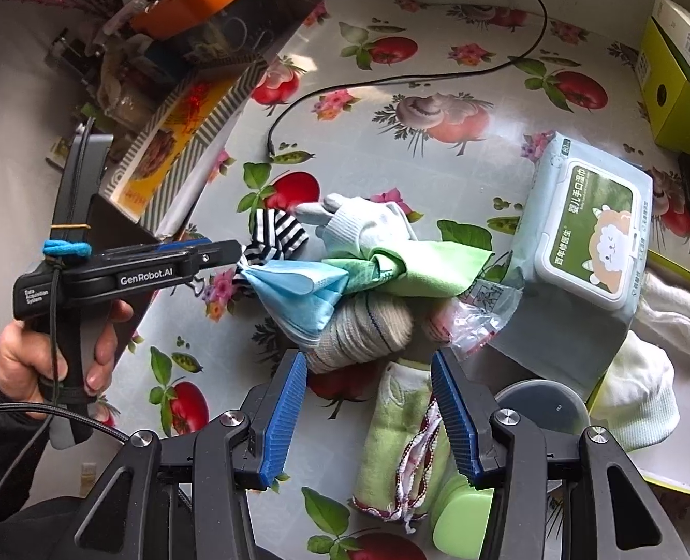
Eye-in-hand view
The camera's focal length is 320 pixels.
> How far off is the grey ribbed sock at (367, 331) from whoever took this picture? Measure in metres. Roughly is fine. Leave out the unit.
0.20
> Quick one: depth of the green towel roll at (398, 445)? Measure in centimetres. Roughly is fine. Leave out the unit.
19
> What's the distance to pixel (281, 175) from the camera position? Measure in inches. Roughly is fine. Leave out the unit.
13
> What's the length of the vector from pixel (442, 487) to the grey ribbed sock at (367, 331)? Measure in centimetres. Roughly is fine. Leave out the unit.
12
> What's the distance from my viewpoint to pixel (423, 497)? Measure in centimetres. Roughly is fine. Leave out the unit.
16
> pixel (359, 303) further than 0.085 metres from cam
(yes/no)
Yes
